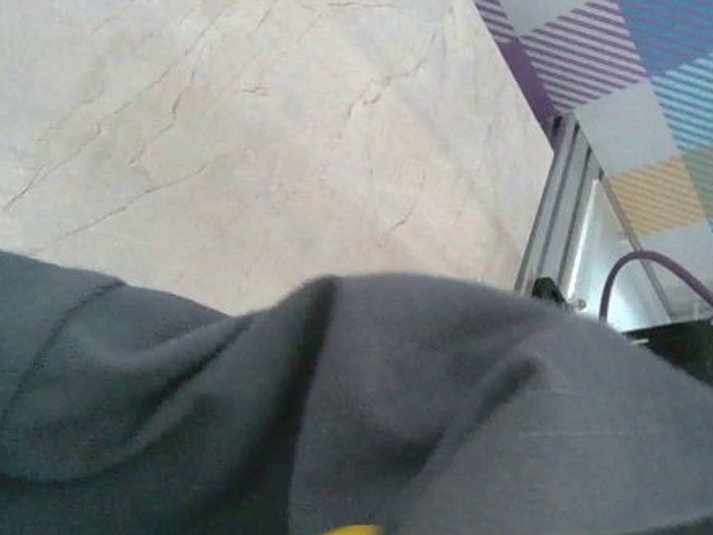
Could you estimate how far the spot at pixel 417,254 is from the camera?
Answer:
It's roughly 374 millimeters from the lens.
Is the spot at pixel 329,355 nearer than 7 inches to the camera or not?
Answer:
Yep.
